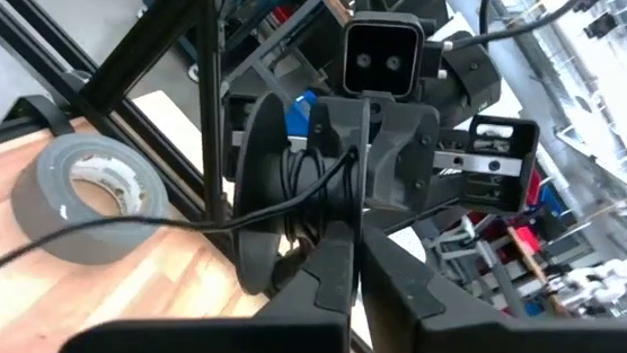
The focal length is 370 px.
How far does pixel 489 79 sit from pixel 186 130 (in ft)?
1.644

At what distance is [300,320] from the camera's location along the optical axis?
35mm

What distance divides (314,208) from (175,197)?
0.434 m

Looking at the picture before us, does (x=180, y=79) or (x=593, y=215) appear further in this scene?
(x=593, y=215)

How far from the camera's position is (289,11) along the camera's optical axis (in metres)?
2.287

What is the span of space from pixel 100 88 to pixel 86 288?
0.796ft

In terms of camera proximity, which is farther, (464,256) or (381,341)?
(464,256)

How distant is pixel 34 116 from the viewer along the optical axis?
418 millimetres

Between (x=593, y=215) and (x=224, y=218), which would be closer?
(x=224, y=218)

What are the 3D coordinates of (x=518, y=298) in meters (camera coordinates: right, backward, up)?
(1.849, -3.229, -1.100)

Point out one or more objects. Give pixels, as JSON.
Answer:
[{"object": "wound hub", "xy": [319, 181]}]

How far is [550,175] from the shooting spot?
14.158ft

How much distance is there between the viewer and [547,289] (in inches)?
116.81

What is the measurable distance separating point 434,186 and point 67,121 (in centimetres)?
43.7

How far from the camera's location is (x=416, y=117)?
7.67 inches

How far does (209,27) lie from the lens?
1.337 feet

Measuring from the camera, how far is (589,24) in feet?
11.563

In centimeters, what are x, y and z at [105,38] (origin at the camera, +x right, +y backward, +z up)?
(-104.8, -184.2, 69.3)
